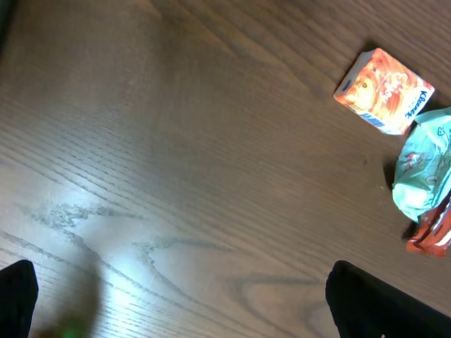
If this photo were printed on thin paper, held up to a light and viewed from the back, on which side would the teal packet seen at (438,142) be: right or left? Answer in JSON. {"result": "left"}
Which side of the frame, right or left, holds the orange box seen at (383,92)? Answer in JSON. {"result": "right"}
